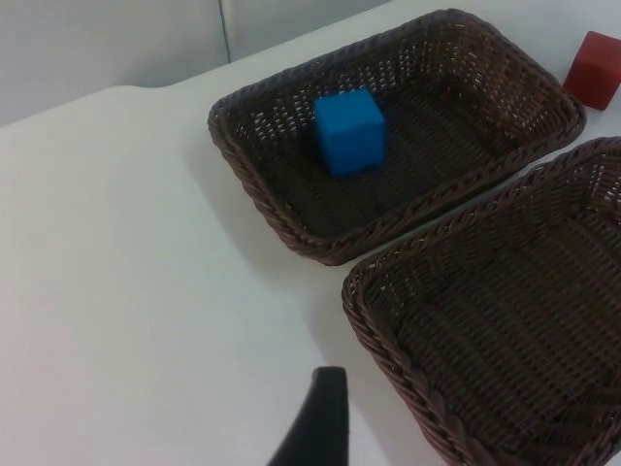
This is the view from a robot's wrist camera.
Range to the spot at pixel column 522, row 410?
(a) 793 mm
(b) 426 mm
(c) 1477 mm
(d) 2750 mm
(b) 426 mm
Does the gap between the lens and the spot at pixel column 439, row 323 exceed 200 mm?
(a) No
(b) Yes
(b) Yes
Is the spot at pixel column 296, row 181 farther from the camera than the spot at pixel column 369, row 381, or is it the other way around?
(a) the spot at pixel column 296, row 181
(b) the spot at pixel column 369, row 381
(a) the spot at pixel column 296, row 181
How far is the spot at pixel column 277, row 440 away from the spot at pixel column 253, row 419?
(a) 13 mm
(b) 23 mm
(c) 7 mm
(b) 23 mm
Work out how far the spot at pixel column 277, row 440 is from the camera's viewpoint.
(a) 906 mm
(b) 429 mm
(b) 429 mm
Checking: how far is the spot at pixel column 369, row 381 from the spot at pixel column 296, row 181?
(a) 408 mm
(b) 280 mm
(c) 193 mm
(c) 193 mm
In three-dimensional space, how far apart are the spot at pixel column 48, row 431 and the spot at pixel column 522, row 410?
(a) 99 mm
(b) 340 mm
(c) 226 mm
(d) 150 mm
(b) 340 mm
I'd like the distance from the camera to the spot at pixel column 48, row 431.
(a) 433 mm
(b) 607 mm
(a) 433 mm
